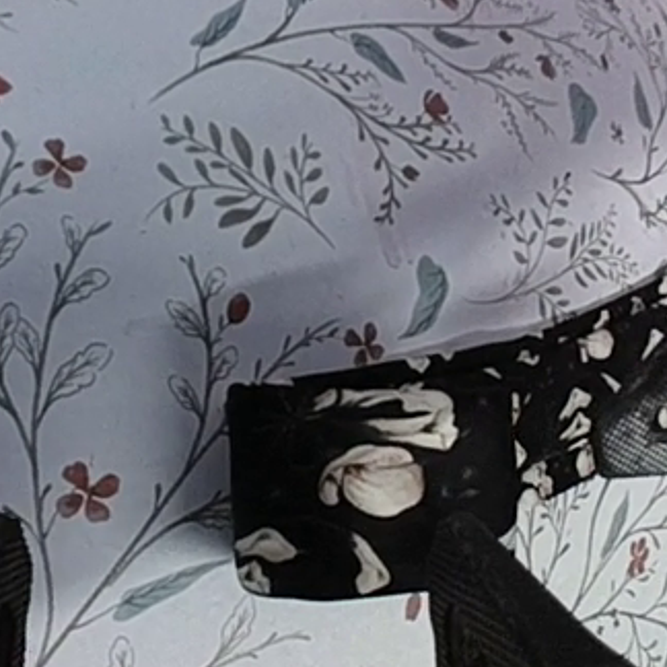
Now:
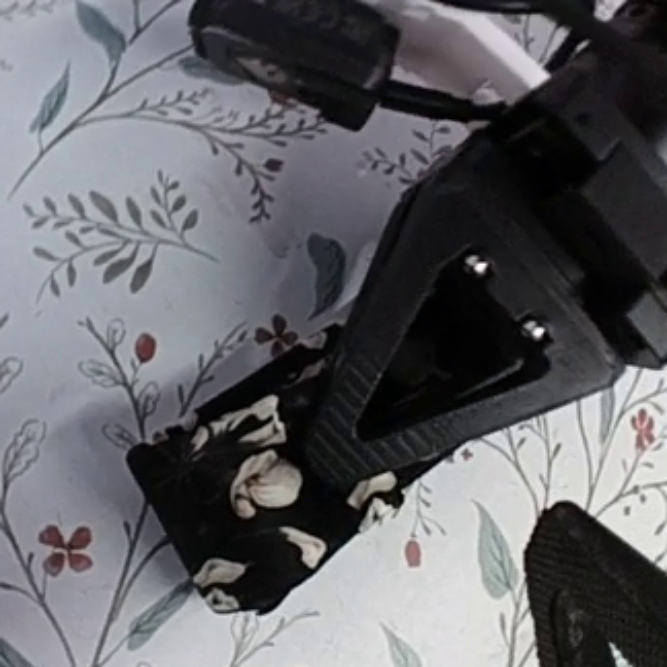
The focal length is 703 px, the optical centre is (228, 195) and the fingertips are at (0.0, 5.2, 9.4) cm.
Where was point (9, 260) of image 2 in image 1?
[130, 166]
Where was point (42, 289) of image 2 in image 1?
[154, 209]
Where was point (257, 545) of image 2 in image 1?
[321, 536]
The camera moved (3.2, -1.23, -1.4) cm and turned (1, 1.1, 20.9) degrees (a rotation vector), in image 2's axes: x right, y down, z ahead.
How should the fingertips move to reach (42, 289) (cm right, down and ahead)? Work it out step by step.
Match in image 1: (154, 209)
Lens distortion: small
Corrected for the turn = (154, 209) rotated by (-1, -1.1, -20.9) degrees = (153, 249)
Disparity in x = 153 − 42 = 111 px
Pixels from centre = 153 − 228 = -75 px
Depth = (focal length × move right − pixels from centre × move ahead) / disparity = (703 × 3.2 − (-75) × (-1.4)) / 111 = (2249.6 − 105) / 111 = 2144.6 / 111 = 19.3 cm
Right of the camera ≈ -5.3 cm
Down from the camera ≈ 2.6 cm
From the fingertips = (right, down, depth) − fingertips = (-5.3, 2.6, 19.3) − (0.0, 5.2, 9.4) = (-5.3, -2.6, 9.9) cm
Is that point where the fingertips would close? no
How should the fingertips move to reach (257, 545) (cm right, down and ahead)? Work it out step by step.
Match in image 1: (321, 536)
Lens distortion: too large to triangulate
Depth by eye ≈ 14.1 cm
Right of the camera ≈ 0.6 cm
Down from the camera ≈ 7.7 cm
From the fingertips = (right, down, depth) − fingertips = (0.6, 7.7, 14.1) − (0.0, 5.2, 9.4) = (0.6, 2.5, 4.7) cm
Is that point where the fingertips would close? no
